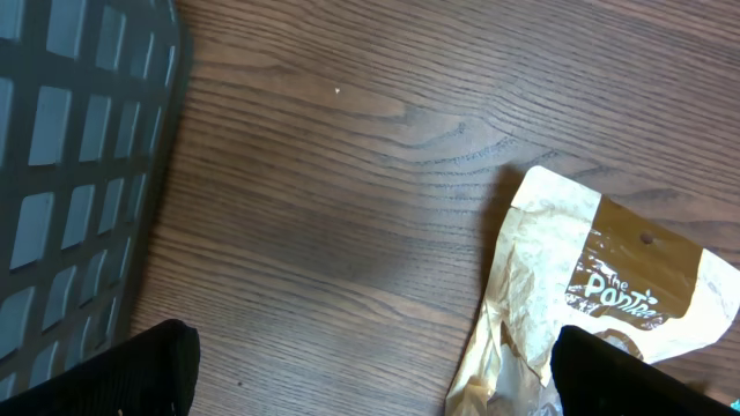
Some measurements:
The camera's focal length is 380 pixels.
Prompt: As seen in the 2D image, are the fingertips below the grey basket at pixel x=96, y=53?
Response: Yes.

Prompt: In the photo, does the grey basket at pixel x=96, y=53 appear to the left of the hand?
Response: yes

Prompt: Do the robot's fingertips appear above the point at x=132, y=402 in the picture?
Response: Yes.

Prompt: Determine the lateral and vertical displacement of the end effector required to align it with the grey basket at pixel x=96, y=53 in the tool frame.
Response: Go 9.9 centimeters left and 6.3 centimeters up.

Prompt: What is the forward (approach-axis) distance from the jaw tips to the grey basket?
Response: The grey basket is 7.4 centimeters ahead.

